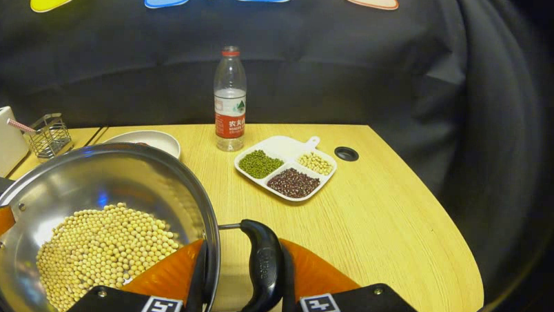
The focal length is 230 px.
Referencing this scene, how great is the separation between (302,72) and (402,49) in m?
0.307

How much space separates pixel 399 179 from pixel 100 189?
0.504 meters

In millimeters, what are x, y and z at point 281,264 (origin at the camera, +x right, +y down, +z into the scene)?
(5, 67, 107)

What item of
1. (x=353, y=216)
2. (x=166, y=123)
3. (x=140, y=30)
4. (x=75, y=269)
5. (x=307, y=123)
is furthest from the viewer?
(x=307, y=123)

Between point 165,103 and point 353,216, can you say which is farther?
point 165,103

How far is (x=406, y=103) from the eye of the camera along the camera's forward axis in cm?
55.8

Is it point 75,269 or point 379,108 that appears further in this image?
point 379,108

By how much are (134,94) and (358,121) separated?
1.997 ft

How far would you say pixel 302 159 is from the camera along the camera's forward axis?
16.44 inches

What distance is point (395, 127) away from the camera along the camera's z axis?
0.605 m

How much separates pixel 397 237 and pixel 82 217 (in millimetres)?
426

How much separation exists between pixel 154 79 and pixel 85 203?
1.251 feet

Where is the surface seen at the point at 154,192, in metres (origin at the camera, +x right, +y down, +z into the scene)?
(-0.126, 0.045, 0.201)

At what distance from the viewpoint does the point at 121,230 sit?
6.86 inches

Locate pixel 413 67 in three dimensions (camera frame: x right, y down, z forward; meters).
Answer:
(0.403, -0.272, 0.492)

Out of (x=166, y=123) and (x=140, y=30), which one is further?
(x=166, y=123)

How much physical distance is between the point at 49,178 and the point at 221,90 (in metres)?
0.322

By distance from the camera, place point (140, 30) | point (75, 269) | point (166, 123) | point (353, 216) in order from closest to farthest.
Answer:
point (75, 269)
point (353, 216)
point (140, 30)
point (166, 123)

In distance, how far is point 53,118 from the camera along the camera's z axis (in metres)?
0.300

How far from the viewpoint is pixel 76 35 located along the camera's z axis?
297 millimetres

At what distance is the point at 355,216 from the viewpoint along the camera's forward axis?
0.316 metres

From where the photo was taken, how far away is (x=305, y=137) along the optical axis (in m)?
0.514

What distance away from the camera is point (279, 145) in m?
0.448
